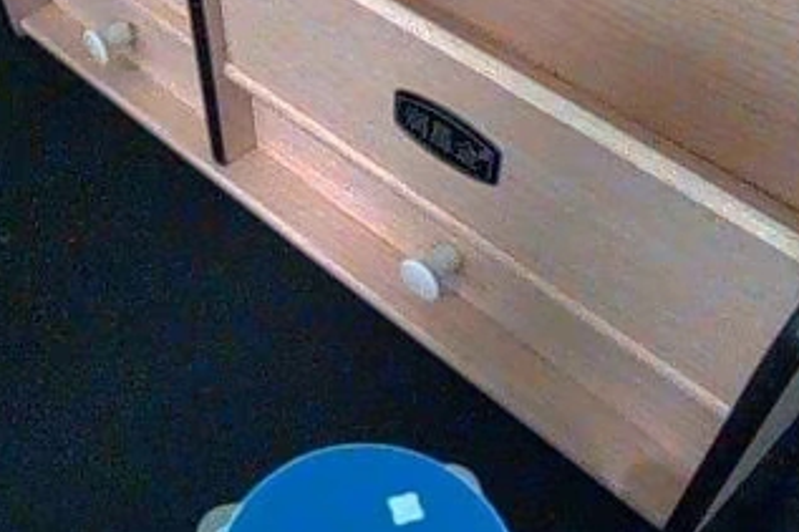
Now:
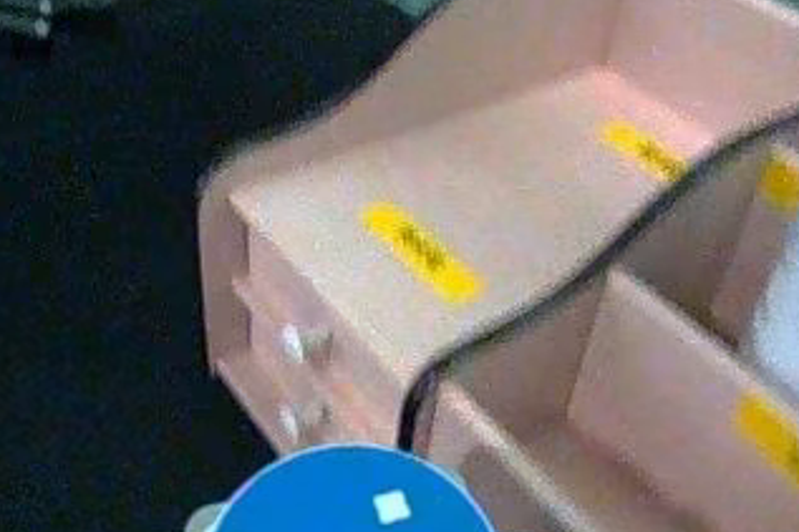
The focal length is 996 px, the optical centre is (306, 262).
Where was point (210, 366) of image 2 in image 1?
[14, 27]
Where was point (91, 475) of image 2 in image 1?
out of view
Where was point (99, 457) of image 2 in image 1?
out of view
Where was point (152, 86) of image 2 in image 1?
out of view
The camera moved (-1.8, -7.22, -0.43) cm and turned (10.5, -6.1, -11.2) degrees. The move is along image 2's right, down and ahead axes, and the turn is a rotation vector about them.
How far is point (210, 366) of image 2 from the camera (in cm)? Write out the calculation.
Same point in image 1: (14, 27)
Lens distortion: small
Without the rotation = (14, 27) rotated by (-10.5, 6.1, 11.2) degrees = (163, 177)
Shift in y = 177 - 366 = -189 px
Pixels from centre = 177 - 262 = -85 px
Depth = (focal length * move down - pixels from centre * move ahead) / shift = (996 * (-7.22) - (-85) * (-0.43)) / (-189) = (-7191.12 - 36.55) / (-189) = -7227.67 / (-189) = 38.2 cm
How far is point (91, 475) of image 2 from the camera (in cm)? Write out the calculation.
Same point in image 1: out of view, so can't triangulate
Depth by eye ~ 34.5 cm
